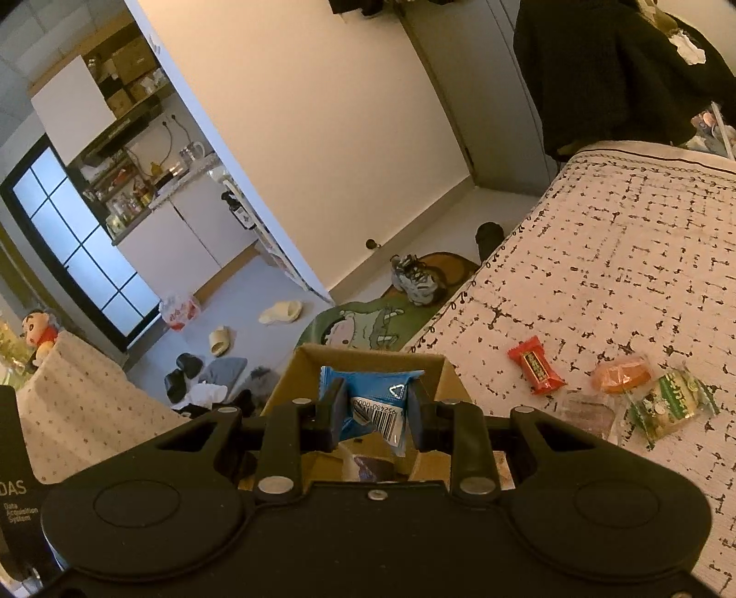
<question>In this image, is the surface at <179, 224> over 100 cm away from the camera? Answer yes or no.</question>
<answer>Yes</answer>
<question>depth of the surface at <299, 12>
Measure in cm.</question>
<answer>Around 91.3 cm.</answer>
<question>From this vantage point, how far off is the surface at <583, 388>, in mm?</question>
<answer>Maybe 260 mm.</answer>
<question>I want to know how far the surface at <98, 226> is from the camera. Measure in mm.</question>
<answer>I'd say 2019 mm.</answer>
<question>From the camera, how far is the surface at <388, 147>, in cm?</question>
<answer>I'd estimate 131.3 cm.</answer>
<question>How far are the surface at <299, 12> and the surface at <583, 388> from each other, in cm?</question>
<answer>~140.8 cm</answer>
